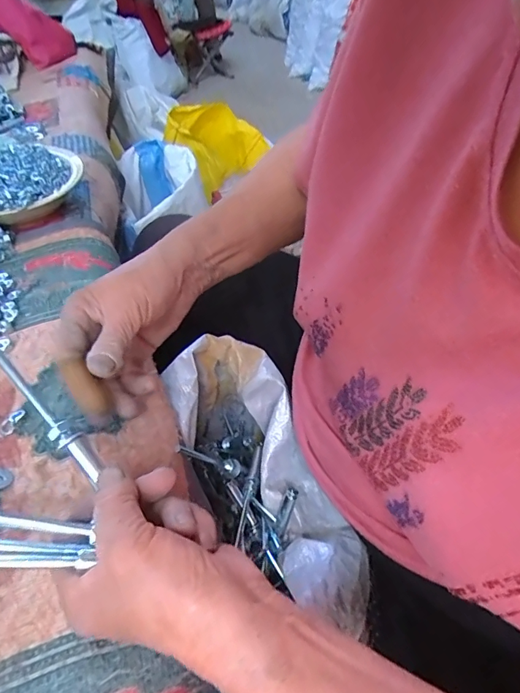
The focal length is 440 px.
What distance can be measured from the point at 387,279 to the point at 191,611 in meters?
0.190

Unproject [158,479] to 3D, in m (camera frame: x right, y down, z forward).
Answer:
(-0.058, 0.076, 0.252)

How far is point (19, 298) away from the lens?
433 mm

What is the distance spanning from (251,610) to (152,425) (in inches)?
7.20

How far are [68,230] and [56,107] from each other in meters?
0.515

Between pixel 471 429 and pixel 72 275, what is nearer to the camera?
pixel 471 429

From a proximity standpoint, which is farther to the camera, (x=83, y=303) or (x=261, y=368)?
(x=261, y=368)

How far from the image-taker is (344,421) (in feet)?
1.061

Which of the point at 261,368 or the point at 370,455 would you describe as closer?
the point at 370,455

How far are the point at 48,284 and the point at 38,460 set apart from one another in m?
0.203

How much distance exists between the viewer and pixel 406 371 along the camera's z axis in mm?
250

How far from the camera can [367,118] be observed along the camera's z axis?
0.801 ft

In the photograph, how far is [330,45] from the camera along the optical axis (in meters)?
2.422

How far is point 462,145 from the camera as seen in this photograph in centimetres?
18.3

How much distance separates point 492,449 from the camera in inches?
7.54

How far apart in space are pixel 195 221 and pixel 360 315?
0.166 metres

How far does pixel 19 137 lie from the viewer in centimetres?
75.7

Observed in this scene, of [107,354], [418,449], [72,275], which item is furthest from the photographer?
[72,275]

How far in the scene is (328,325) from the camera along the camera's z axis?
0.294 m

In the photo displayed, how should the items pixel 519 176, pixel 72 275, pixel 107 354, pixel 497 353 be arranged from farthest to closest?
pixel 72 275
pixel 107 354
pixel 497 353
pixel 519 176

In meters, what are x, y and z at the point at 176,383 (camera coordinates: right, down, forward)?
(-0.082, 0.036, 0.431)

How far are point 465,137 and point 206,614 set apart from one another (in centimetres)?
23.1

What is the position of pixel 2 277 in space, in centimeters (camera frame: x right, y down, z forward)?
(-26.8, -7.2, 45.9)
